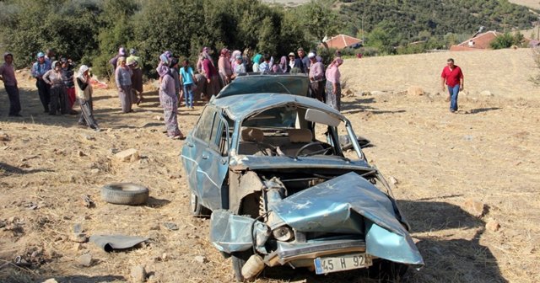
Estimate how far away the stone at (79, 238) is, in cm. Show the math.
Edge pixels: (69, 237), (87, 237)
Actual size ≈ 20.0 cm
Size in the image = 87 − 69 = 18 px
Focal length ≈ 620 px
Distance from the camera = focal length × actual size ÷ size in the image = 620 × 20.0 ÷ 18 = 688.9 cm
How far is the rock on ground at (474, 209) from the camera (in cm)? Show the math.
Edge pixels: (462, 202), (483, 213)
Actual size ≈ 31.5 cm
Size in the image = √((483 − 462)² + (213 − 202)²) = 24 px
Distance from the camera = focal length × actual size ÷ size in the image = 620 × 31.5 ÷ 24 = 813.8 cm
